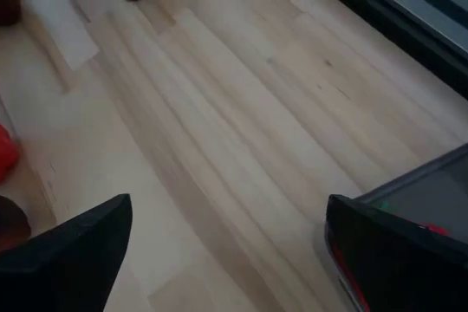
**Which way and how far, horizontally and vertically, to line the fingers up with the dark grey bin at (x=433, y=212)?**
Right 7.0 inches, down 2.7 inches

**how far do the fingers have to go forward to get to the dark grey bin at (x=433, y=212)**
4.1 inches

